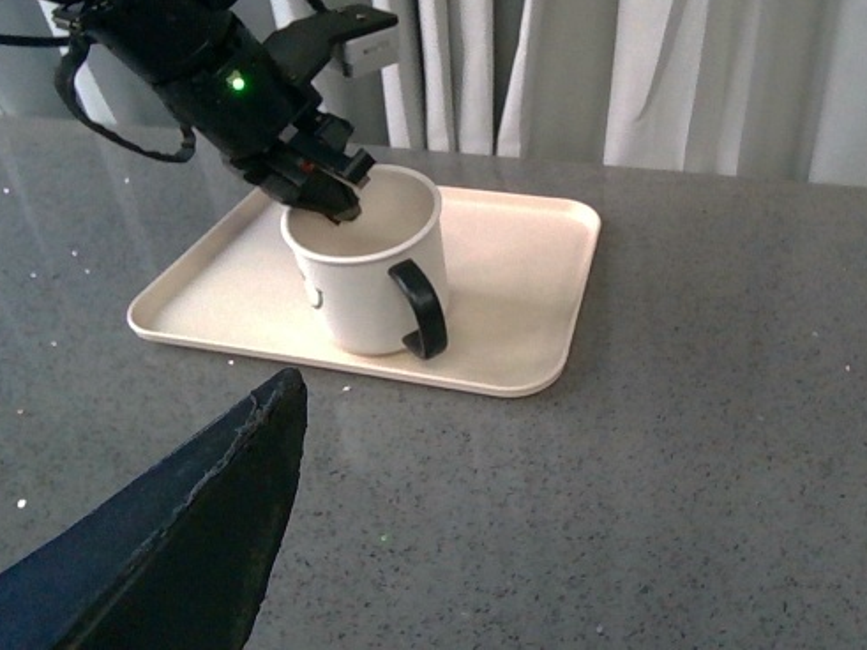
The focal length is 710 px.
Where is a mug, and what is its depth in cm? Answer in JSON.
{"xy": [373, 269], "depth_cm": 39.2}
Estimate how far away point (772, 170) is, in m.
0.657
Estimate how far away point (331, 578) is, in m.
0.324
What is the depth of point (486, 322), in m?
0.477
